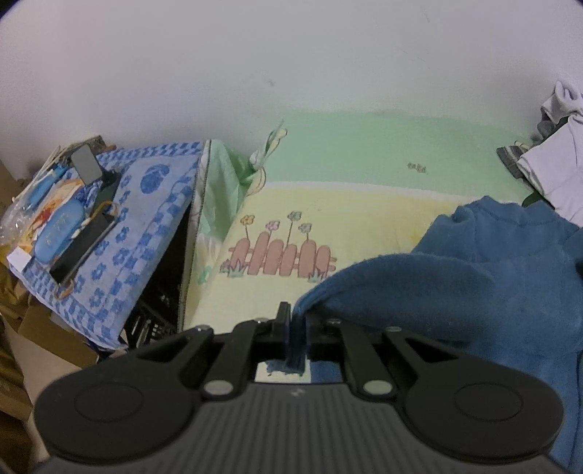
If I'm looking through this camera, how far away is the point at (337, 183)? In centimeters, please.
The point at (337, 183) sits about 37.8 centimeters away.
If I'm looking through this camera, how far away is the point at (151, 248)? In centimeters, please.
Around 36.5 centimeters.
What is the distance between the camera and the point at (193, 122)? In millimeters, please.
Approximately 581 millimeters.
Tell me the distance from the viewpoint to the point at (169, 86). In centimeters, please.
50.4 centimeters, roughly.
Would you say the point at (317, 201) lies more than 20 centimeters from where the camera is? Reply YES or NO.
YES
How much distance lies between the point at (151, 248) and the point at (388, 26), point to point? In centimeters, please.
It comes to 54.7 centimeters.
